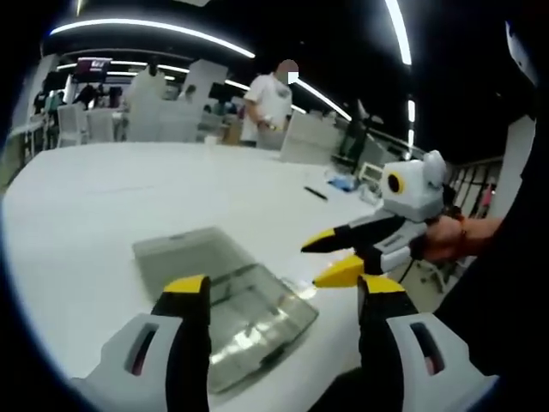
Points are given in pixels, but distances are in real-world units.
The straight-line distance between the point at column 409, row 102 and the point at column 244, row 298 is 474 cm.
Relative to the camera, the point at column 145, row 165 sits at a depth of 52 cm.
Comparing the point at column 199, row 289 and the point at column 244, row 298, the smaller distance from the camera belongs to the point at column 199, row 289.
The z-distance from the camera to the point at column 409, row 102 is 300 cm.
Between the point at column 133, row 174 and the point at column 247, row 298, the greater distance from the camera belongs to the point at column 133, row 174.
